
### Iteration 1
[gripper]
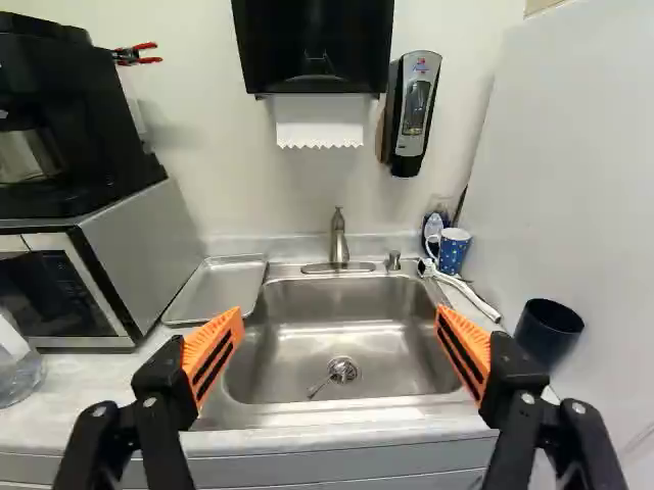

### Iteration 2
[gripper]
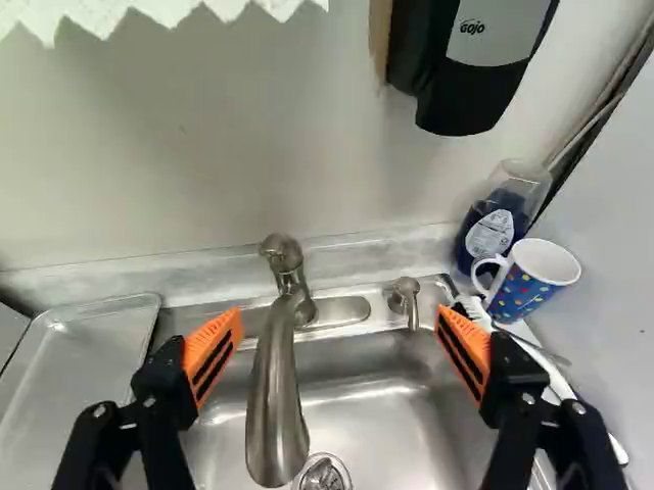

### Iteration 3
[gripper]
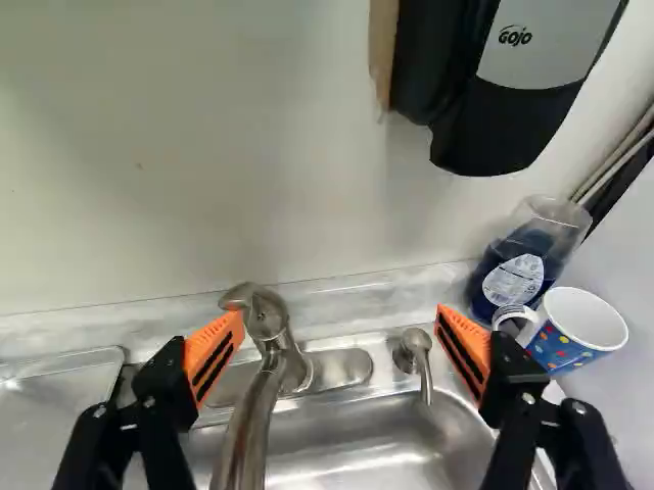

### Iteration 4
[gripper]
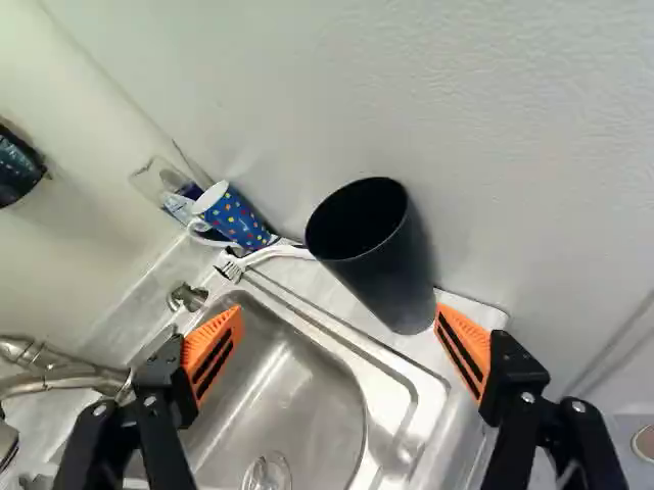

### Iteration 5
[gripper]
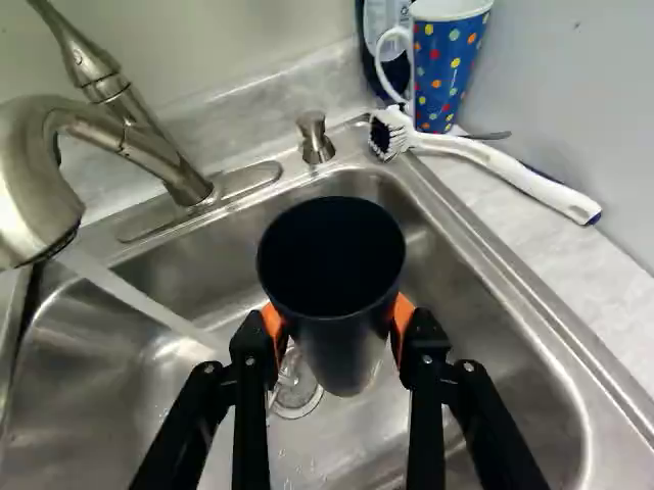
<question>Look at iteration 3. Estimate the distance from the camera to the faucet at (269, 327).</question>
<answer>26 cm</answer>
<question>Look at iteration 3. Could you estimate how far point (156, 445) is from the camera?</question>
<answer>9 cm</answer>
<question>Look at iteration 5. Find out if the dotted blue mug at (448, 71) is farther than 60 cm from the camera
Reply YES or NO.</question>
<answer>NO</answer>
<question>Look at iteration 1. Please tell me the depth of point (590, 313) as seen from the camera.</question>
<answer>41 cm</answer>
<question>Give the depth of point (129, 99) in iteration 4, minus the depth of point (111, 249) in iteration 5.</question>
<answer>9 cm</answer>
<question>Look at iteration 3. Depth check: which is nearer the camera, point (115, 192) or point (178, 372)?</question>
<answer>point (178, 372)</answer>
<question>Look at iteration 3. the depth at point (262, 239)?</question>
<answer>32 cm</answer>
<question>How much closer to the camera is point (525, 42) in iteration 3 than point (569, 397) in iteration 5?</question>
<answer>6 cm</answer>
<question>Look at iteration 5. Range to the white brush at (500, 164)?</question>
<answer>29 cm</answer>
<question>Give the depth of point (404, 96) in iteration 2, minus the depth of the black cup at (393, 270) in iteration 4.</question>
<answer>12 cm</answer>
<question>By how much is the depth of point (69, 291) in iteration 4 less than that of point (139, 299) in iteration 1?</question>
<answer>10 cm</answer>
